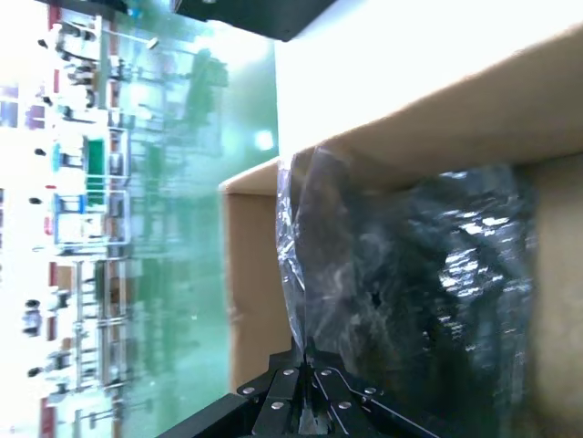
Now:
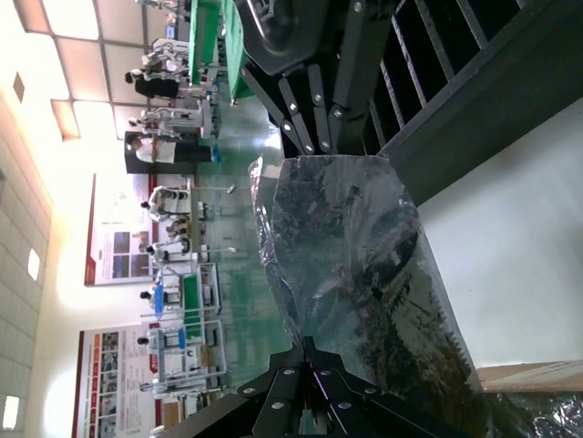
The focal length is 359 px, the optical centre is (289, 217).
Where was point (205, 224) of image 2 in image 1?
[119, 85]
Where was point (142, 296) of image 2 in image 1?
[36, 153]
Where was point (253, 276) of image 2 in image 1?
[168, 153]
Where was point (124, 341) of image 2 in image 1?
[11, 199]
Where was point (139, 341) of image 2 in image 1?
[31, 201]
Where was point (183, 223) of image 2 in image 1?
[88, 71]
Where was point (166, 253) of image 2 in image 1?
[68, 109]
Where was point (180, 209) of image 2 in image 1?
[85, 53]
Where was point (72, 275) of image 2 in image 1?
out of view
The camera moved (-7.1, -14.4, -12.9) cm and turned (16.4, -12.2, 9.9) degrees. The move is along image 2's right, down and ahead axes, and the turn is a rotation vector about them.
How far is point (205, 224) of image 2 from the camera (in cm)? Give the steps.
Same point in image 1: (119, 85)
Lens distortion: small
Without the rotation = (119, 85) rotated by (-16.4, 12.2, -9.9) degrees = (202, 219)
Disparity in y = 219 − 224 = -5 px, too small to triangulate
Depth by eye ≈ 830.9 cm
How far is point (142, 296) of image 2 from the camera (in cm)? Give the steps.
Same point in image 1: (36, 153)
Lens distortion: small
Without the rotation = (36, 153) rotated by (-16.4, 12.2, -9.9) degrees = (138, 291)
Disparity in y = 291 − 296 = -5 px, too small to triangulate
Depth by eye ≈ 696.3 cm
